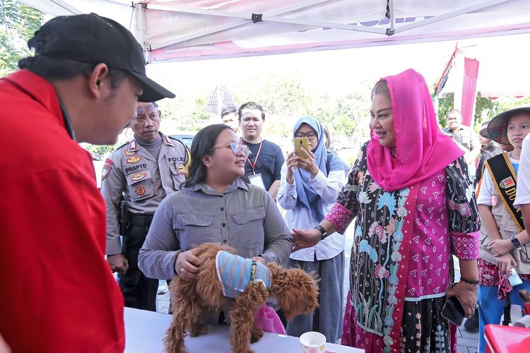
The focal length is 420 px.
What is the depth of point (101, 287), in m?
0.71
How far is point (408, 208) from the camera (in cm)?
121.5
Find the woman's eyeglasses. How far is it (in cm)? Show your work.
Location: (237, 149)
Opposite edges: (210, 149), (249, 150)
Size in pixels = √((249 - 210)² + (150 - 149)²) = 39 px
True size ≈ 12.9 cm
Distance from the camera = focal length · true size / size in pixels = 420 · 12.9 / 39 = 138.9 cm
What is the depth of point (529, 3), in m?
2.00
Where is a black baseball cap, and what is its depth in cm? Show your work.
Location: (97, 47)
Opposite edges: (43, 25), (173, 94)
Size in pixels = √((173 - 43)² + (94 - 25)²) = 147 px
True size ≈ 28.9 cm
Distance from the camera = focal length · true size / size in pixels = 420 · 28.9 / 147 = 82.6 cm
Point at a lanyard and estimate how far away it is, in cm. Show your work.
Location: (256, 156)
Opposite edges: (252, 172), (260, 138)
Size in pixels = √((260 - 252)² + (172 - 138)²) = 35 px
True size ≈ 19.7 cm
Distance from the camera = focal length · true size / size in pixels = 420 · 19.7 / 35 = 236.4 cm
